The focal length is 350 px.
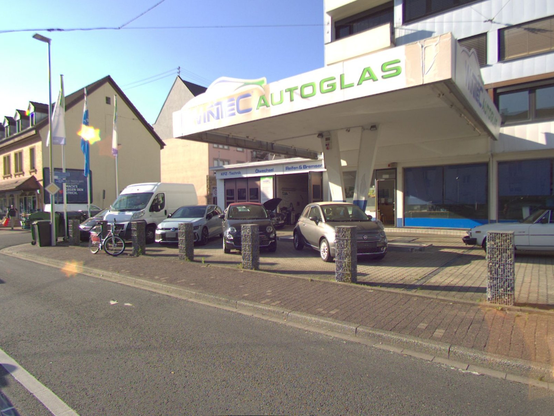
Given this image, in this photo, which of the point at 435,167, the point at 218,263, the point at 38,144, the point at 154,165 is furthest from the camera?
the point at 154,165

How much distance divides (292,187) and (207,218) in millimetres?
12237

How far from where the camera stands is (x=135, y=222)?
416 inches

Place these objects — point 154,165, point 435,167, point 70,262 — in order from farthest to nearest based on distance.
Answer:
point 154,165, point 435,167, point 70,262

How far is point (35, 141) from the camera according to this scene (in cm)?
2689

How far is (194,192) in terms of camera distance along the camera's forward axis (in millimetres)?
16776

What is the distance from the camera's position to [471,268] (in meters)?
7.71

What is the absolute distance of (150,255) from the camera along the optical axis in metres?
10.5

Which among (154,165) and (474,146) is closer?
(474,146)

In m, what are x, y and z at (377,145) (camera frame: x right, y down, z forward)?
(3.31, -2.01, 11.74)

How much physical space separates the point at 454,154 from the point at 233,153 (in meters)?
32.3

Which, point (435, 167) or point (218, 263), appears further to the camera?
point (435, 167)

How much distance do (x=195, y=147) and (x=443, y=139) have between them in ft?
105

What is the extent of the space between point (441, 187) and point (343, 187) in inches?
240

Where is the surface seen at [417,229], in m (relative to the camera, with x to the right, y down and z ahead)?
(6.23, 0.93, 15.91)

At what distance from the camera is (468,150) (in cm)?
1469

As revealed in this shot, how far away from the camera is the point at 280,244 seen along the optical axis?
12218 millimetres

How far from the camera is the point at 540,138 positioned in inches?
525

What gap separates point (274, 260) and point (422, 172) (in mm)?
10345

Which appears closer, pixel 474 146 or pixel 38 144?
pixel 474 146

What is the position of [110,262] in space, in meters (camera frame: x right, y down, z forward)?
(-4.75, 1.51, 9.59)

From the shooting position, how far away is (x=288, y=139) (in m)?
13.7

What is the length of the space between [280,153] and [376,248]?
8.08 metres
